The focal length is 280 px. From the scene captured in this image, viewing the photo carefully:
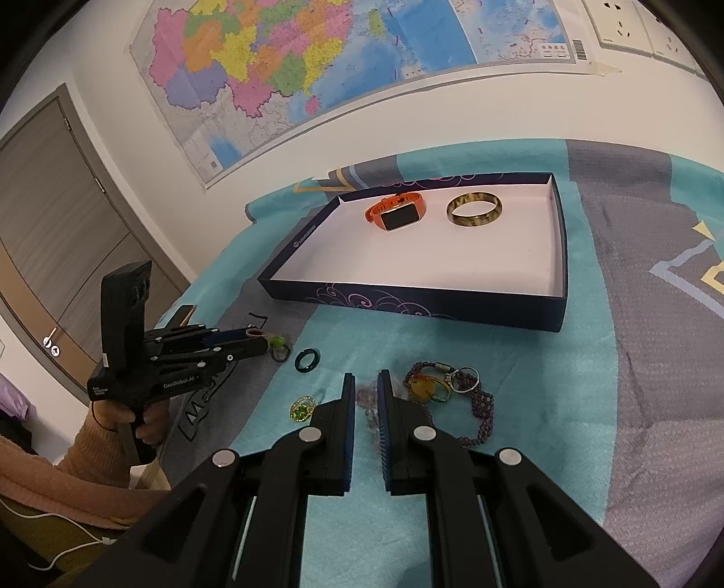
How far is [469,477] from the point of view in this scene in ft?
0.191

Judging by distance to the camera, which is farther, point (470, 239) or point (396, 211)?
point (396, 211)

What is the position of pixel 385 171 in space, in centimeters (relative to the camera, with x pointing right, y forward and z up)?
(3.4, 39.7, 22.4)

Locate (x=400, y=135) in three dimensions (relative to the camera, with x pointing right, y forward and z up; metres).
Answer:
(0.055, 0.357, 0.271)

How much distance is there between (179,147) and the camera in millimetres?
577

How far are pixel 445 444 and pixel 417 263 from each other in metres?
0.196

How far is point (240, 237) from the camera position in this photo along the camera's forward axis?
0.581m

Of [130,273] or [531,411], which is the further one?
[130,273]

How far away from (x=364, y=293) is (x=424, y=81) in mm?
316

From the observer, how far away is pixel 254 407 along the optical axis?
0.212 m

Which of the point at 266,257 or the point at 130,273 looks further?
the point at 266,257

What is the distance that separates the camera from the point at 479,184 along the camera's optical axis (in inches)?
10.63

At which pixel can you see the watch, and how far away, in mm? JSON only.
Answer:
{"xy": [398, 215], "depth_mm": 293}

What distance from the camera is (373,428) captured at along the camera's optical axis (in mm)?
162

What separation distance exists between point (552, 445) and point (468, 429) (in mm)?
49

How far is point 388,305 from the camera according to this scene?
21.4 cm

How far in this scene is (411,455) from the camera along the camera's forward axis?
7.4 cm

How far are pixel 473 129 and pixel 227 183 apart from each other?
2.032ft
